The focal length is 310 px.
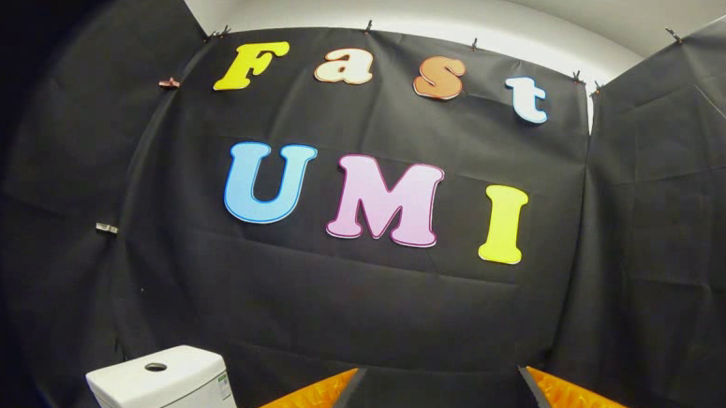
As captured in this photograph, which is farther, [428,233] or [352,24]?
[352,24]

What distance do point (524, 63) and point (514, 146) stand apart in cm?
54.6

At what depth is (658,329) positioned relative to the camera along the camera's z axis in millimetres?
469

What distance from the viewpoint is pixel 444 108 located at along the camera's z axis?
43.89 inches

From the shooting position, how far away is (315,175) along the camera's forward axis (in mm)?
1052

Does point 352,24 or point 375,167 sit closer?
point 375,167

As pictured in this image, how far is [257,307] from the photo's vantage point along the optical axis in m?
0.933

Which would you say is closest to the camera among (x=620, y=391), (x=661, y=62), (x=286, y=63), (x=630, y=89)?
(x=620, y=391)

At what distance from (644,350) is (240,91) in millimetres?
1805

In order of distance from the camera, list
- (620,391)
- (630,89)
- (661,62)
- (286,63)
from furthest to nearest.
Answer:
(286,63) → (630,89) → (661,62) → (620,391)

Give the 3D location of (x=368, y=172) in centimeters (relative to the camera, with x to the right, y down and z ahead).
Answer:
(1.6, -12.3, 104.9)

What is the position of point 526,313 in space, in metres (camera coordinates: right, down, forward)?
(0.563, 0.441, 0.898)

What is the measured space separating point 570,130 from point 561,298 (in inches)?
32.07

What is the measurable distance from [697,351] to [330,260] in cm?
112.3

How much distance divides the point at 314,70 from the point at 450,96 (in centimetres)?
58.3

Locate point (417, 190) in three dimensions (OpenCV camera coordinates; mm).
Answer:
(181, -54, 1026)

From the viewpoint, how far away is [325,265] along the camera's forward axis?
0.960 m

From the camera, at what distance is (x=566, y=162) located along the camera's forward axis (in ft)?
3.380

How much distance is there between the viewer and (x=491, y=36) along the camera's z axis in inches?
48.38

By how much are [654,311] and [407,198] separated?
890mm

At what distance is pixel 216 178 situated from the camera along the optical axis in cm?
105.9

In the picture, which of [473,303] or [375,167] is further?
[375,167]

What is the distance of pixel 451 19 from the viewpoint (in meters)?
1.280
